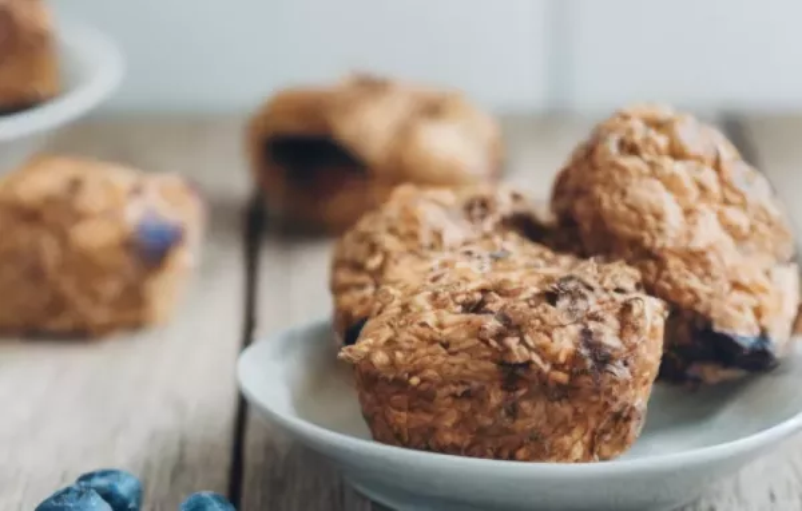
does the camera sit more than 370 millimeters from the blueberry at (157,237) yes
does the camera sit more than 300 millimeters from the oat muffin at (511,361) yes
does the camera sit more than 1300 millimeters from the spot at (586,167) no
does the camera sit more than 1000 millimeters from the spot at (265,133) no
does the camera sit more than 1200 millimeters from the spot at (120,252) no
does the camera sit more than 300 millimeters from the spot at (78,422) yes
